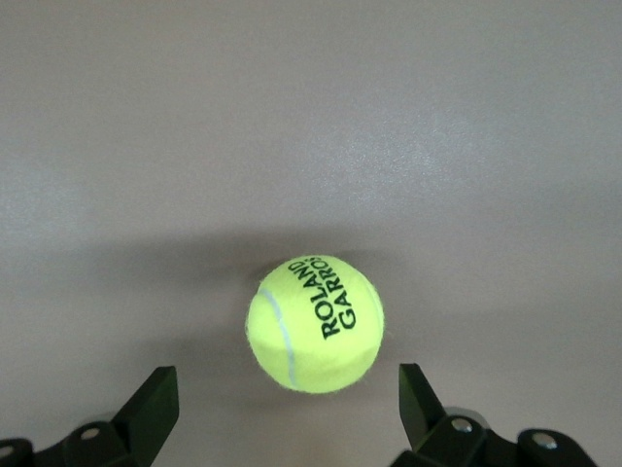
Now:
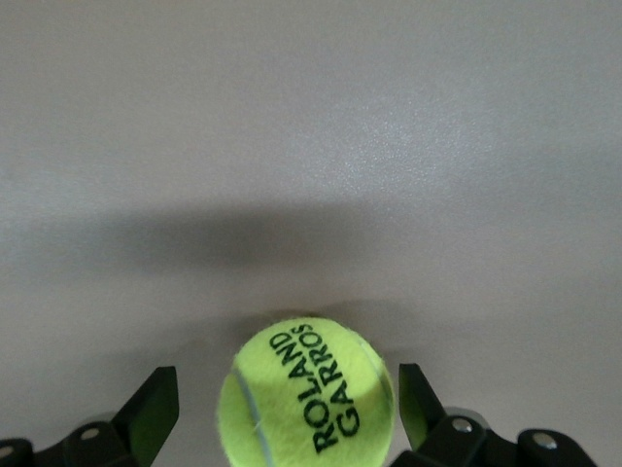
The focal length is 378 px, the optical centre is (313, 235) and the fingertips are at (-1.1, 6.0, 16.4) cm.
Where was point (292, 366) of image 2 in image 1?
[305, 280]
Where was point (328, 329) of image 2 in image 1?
[332, 260]
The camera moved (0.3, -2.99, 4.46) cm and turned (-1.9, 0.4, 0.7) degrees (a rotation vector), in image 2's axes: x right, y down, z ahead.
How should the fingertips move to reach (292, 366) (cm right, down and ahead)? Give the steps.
In image 1: (305, 280)
Lens distortion: small
Corrected for the turn = (305, 280) rotated by (1.9, -0.4, -0.7) degrees = (303, 267)
Disparity in y = 267 - 366 = -99 px
Pixels from centre = 267 - 235 = 32 px
Depth = (focal length * move down - pixels from centre * move ahead) / disparity = (378 * (-2.99) - 32 * 4.46) / (-99) = (-1130.22 - 142.72) / (-99) = -1272.94 / (-99) = 12.9 cm
Right of the camera = (x - centre x) * depth / focal length = (292 - 313) * 12.9 / 378 = -0.7 cm
Down from the camera = (y - centre y) * depth / focal length = (366 - 235) * 12.9 / 378 = 4.5 cm
From the fingertips = (right, down, depth) - fingertips = (-0.7, 4.5, 12.9) - (-1.1, 6.0, 16.4) = (0.4, -1.5, -3.5) cm
Would the fingertips close on that exact spot? no
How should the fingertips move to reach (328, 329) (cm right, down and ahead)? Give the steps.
In image 1: (332, 260)
Lens distortion: small
Corrected for the turn = (332, 260) rotated by (1.9, -0.4, -0.7) degrees = (330, 247)
Disparity in y = 247 - 329 = -82 px
Pixels from centre = 247 - 235 = 12 px
Depth = (focal length * move down - pixels from centre * move ahead) / disparity = (378 * (-2.99) - 12 * 4.46) / (-82) = (-1130.22 - 53.52) / (-82) = -1183.74 / (-82) = 14.4 cm
Right of the camera = (x - centre x) * depth / focal length = (328 - 313) * 14.4 / 378 = 0.6 cm
Down from the camera = (y - centre y) * depth / focal length = (329 - 235) * 14.4 / 378 = 3.6 cm
From the fingertips = (right, down, depth) - fingertips = (0.6, 3.6, 14.4) - (-1.1, 6.0, 16.4) = (1.7, -2.4, -2.0) cm
Would the fingertips close on that exact spot? no
